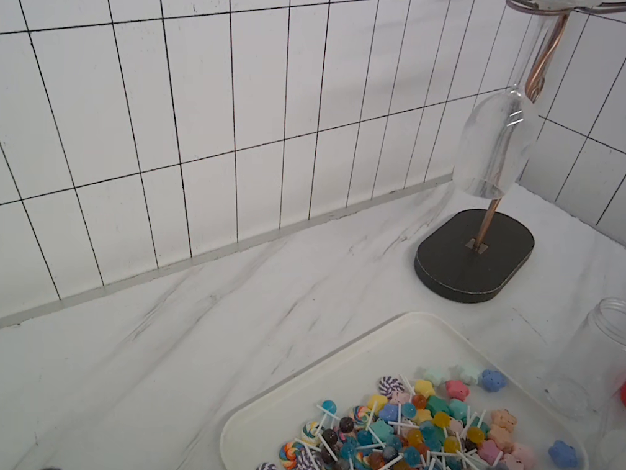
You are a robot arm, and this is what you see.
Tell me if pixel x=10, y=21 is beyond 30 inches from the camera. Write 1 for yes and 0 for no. 0
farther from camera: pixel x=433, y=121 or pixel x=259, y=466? pixel x=433, y=121
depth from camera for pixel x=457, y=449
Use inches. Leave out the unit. 15.6
